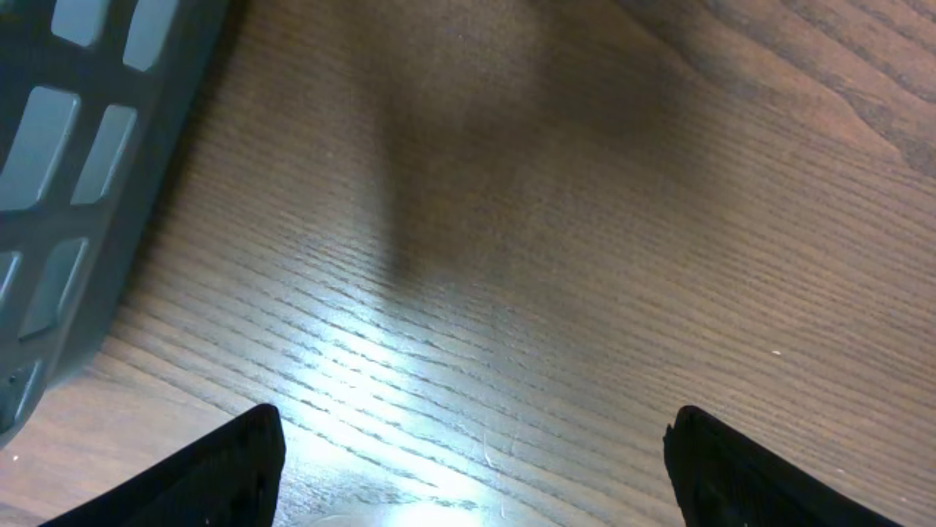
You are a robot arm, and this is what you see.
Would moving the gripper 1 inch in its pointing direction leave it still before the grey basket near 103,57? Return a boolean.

True

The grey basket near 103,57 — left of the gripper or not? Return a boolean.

True

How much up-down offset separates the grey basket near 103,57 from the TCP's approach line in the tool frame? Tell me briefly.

A correction of 2.6 inches up.

